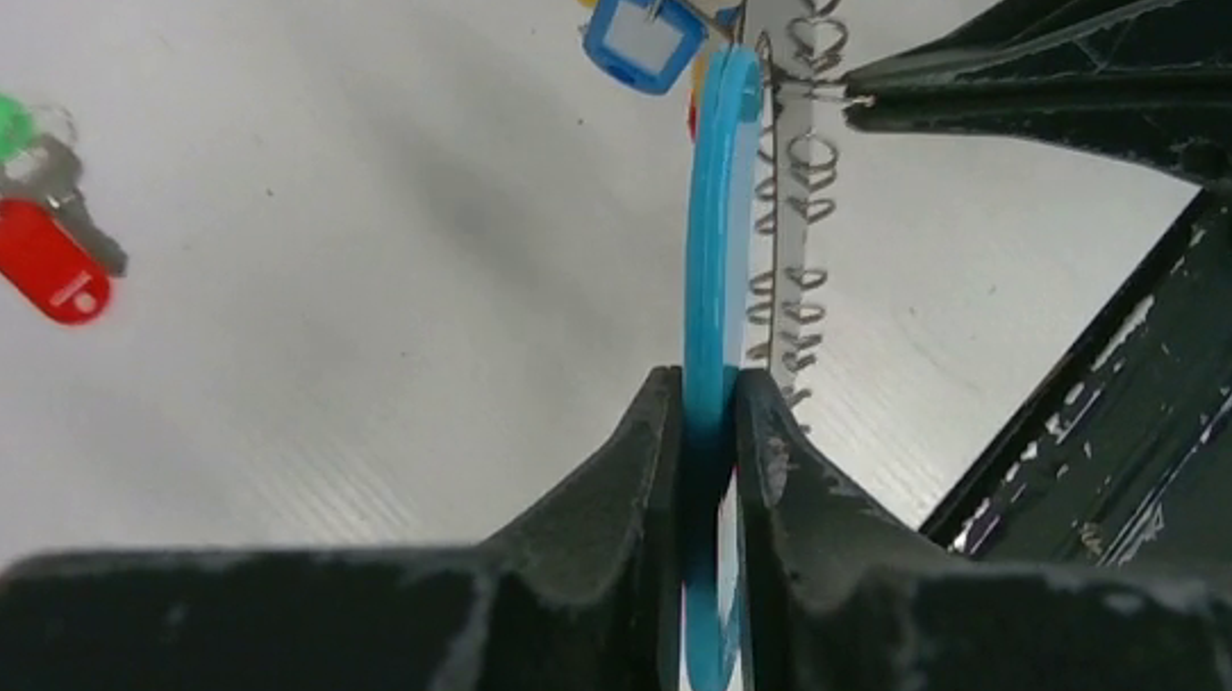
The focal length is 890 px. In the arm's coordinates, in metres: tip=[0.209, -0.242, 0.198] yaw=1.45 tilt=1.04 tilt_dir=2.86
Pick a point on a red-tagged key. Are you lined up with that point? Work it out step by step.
Red-tagged key: at (51, 269)
Where the gripper would land if it went straight down: (582, 390)
Offset right in the picture ≈ -0.174 m
Offset up in the picture ≈ 0.040 m
Picture right, in the arm's axes = (cos(yaw), sin(yaw)) = (cos(1.45), sin(1.45)) = (0.121, 0.993)
Picture up, in the arm's axes = (-sin(yaw), cos(yaw)) = (-0.993, 0.121)
Move = offset right · picture right + offset up · picture up = -0.174 · (0.121, 0.993) + 0.040 · (-0.993, 0.121) = (-0.061, -0.168) m
Target = tip + move = (0.209, -0.242) + (-0.061, -0.168) = (0.148, -0.410) m
Distance to move = √((-0.061)² + (-0.168)²) = 0.179 m
Lined up (within 0.02 m)? 0.179 ≥ 0.02, so no
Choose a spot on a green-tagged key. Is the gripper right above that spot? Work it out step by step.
Green-tagged key: at (10, 123)
Where the gripper would land if it went straight down: (582, 390)
Offset right in the picture ≈ -0.188 m
Offset up in the picture ≈ 0.087 m
Picture right, in the arm's axes = (cos(yaw), sin(yaw)) = (cos(1.45), sin(1.45)) = (0.121, 0.993)
Picture up, in the arm's axes = (-sin(yaw), cos(yaw)) = (-0.993, 0.121)
Move = offset right · picture right + offset up · picture up = -0.188 · (0.121, 0.993) + 0.087 · (-0.993, 0.121) = (-0.109, -0.176) m
Target = tip + move = (0.209, -0.242) + (-0.109, -0.176) = (0.100, -0.418) m
Distance to move = √((-0.109)² + (-0.176)²) = 0.207 m
Lined up (within 0.02 m)? 0.207 ≥ 0.02, so no
